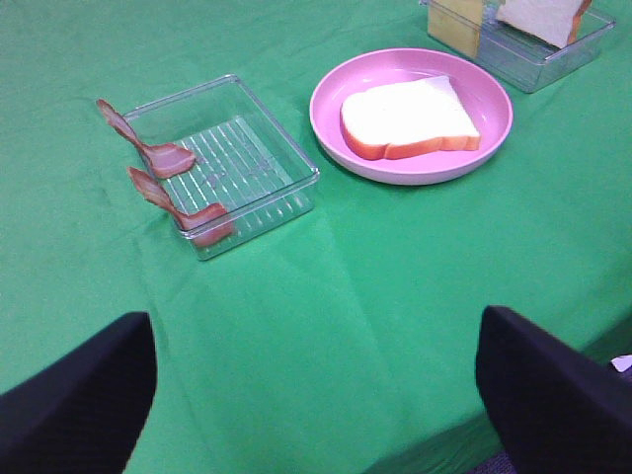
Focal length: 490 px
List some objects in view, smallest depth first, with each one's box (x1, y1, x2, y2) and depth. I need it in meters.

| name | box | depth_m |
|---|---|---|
| bread slice | [341, 75, 481, 160] | 0.504 |
| clear plastic tray | [124, 75, 319, 260] | 0.516 |
| pink plate | [310, 48, 513, 185] | 0.534 |
| clear plastic tray | [420, 0, 615, 93] | 0.553 |
| bread slice | [428, 0, 484, 58] | 0.600 |

